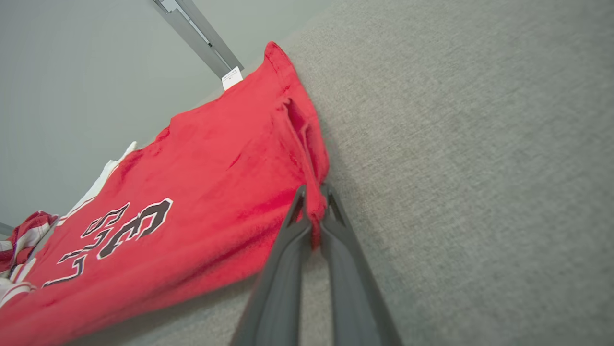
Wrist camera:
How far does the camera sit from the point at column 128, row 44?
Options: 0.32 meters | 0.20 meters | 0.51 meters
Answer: 0.51 meters
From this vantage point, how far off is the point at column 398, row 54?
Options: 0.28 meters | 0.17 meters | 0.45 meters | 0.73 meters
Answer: 0.17 meters
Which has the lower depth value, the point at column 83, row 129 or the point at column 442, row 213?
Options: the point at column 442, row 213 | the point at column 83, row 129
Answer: the point at column 442, row 213
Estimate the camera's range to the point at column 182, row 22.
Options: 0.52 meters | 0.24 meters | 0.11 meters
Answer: 0.52 meters
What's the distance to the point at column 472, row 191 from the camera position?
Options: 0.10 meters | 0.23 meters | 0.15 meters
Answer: 0.10 meters
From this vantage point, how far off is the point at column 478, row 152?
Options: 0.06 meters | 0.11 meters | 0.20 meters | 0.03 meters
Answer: 0.11 meters
